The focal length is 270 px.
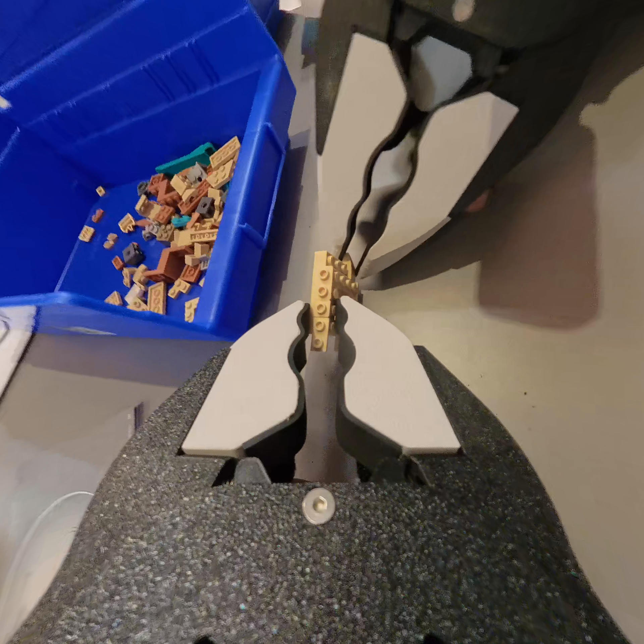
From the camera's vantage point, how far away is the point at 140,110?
23.5cm

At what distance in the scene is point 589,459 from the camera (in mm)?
106

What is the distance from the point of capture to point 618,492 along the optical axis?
0.330ft

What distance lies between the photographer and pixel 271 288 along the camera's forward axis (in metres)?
0.191

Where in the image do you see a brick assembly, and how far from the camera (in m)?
(329, 296), 0.125 m

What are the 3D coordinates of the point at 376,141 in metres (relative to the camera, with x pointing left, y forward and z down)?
(-0.023, 0.112, -0.075)

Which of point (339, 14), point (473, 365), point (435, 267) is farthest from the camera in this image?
point (435, 267)

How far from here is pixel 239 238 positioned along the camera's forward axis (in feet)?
0.489

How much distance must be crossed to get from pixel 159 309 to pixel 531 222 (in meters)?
0.255

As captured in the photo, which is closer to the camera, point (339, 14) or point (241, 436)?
point (241, 436)

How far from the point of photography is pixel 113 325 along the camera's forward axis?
0.474 ft

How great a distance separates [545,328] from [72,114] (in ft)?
1.325

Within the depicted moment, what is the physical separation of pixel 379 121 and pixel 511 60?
0.152 feet

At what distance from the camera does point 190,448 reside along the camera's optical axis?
63mm

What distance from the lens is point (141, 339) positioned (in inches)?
8.75

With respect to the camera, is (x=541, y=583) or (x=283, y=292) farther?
(x=283, y=292)

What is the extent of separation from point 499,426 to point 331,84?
132mm

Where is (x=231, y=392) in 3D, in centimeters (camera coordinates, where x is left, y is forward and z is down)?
(2.6, 7.7, 2.0)
